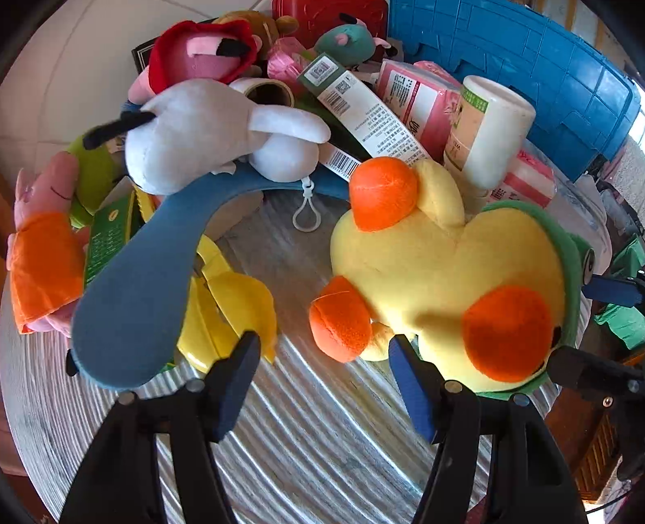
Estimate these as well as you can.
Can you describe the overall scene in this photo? A pile of colourful plush toys, small boxes and other items sits on a grey, streaked round table. Black gripper fingers reach in from the bottom of the view, and a blue plastic crate is in the background.
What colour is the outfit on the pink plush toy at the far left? The outfit is orange.
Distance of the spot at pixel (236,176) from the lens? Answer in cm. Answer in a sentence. Measured from the camera, the spot at pixel (236,176) is 15.1 centimetres away.
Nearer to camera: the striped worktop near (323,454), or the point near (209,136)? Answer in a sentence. Of the two, the striped worktop near (323,454) and the point near (209,136), the one nearest the camera is the point near (209,136).
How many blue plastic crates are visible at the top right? There is one blue plastic crate.
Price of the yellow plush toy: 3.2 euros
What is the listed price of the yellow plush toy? The listed price is 3.2 euros.
